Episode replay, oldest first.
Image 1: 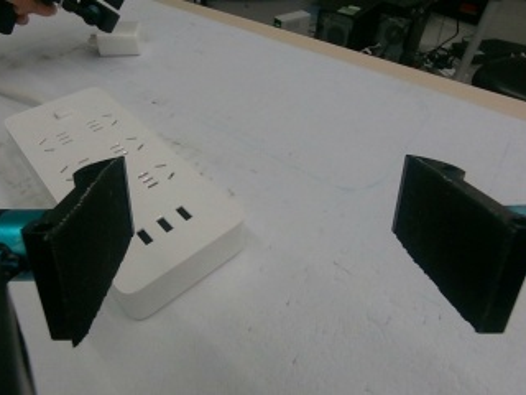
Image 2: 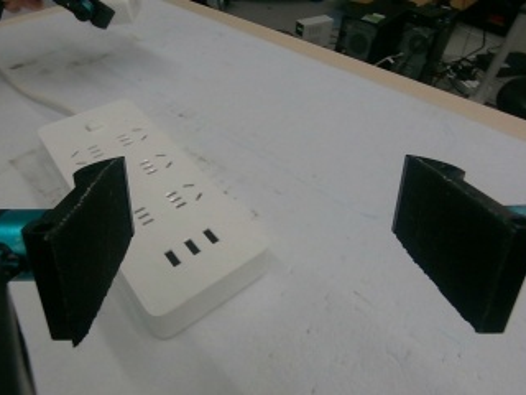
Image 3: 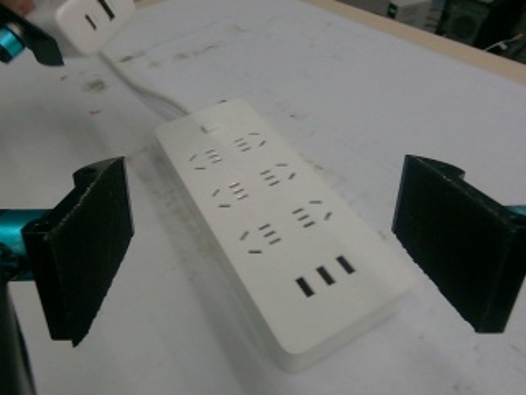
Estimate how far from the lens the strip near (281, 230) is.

22.5 centimetres

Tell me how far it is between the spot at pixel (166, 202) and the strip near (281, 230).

10.6 centimetres

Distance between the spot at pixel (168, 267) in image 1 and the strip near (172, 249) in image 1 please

1.2 centimetres

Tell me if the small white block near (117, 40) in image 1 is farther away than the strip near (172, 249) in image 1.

yes

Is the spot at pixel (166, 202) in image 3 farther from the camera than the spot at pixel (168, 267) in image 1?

yes

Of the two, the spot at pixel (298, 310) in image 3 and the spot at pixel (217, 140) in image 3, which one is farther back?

the spot at pixel (217, 140) in image 3

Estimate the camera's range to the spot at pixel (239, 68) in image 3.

41.6 centimetres

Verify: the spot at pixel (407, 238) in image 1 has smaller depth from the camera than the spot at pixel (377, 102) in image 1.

yes

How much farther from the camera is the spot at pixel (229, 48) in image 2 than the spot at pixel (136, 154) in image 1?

22.9 centimetres

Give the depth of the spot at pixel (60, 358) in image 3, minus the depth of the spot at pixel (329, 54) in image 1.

-25.7 centimetres

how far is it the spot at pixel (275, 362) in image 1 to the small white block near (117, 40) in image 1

39.8 centimetres

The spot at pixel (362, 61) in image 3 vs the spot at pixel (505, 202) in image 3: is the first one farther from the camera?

yes

